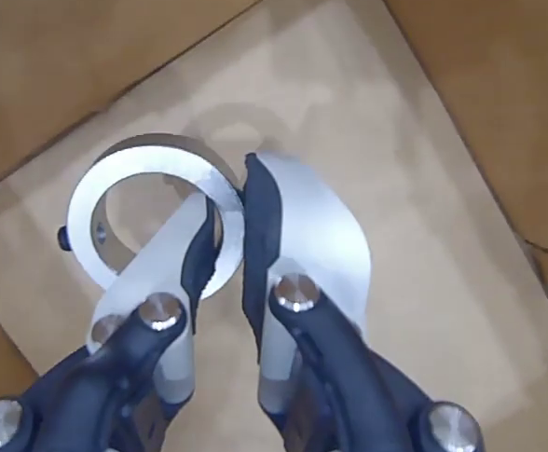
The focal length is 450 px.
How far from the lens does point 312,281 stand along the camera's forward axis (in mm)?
85

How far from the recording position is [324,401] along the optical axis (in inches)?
2.89

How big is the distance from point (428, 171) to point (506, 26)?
0.077 m

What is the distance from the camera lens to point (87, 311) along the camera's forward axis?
0.630ft

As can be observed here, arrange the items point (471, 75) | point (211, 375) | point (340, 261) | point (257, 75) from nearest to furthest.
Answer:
point (340, 261)
point (471, 75)
point (257, 75)
point (211, 375)

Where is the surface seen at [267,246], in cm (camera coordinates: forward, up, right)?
(9.9, -0.5, -0.3)

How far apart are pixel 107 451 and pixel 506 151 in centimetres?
14.8

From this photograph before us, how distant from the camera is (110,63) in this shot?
121 mm

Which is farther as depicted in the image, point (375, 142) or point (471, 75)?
point (375, 142)

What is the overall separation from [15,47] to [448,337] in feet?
0.632

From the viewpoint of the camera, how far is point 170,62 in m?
0.167

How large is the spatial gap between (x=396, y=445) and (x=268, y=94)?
13.7 centimetres

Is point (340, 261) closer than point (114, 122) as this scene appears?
Yes

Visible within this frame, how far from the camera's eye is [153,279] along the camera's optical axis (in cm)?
9.4

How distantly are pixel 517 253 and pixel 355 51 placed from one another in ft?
0.355

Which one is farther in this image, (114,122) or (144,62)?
(114,122)

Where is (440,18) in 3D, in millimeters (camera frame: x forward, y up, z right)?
(135, 64, 51)

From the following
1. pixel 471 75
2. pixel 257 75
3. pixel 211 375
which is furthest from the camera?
pixel 211 375

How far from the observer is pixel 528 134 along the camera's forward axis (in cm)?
13.4

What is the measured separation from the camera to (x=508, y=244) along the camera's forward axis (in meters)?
0.192

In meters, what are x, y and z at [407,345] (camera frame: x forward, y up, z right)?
(0.201, -0.052, 0.056)

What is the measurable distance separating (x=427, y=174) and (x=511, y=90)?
0.191ft

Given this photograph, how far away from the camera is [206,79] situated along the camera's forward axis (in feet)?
0.557
